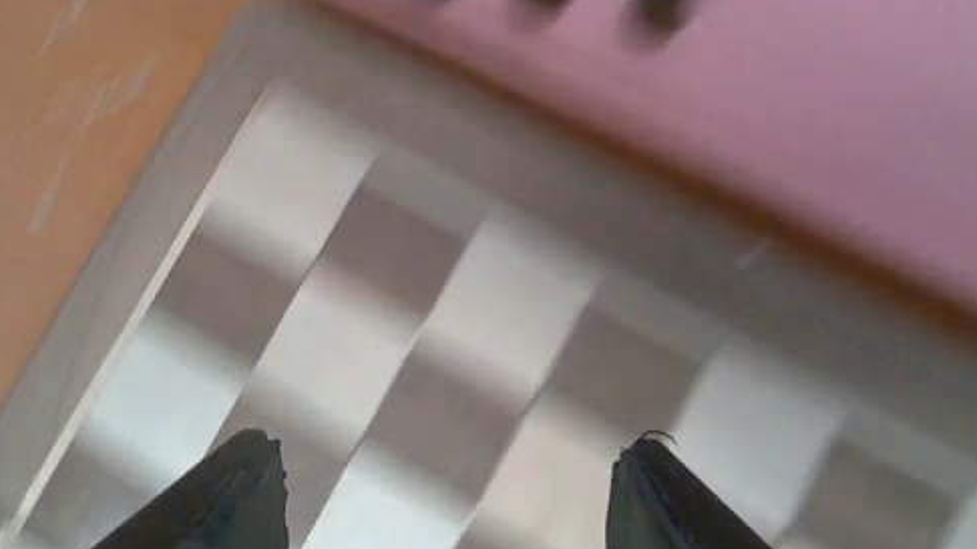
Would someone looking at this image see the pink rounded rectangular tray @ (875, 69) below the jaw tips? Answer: No
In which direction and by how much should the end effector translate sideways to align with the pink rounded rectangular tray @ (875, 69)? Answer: Right: 0.111 m
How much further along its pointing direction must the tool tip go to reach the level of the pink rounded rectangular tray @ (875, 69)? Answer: Around 0.134 m
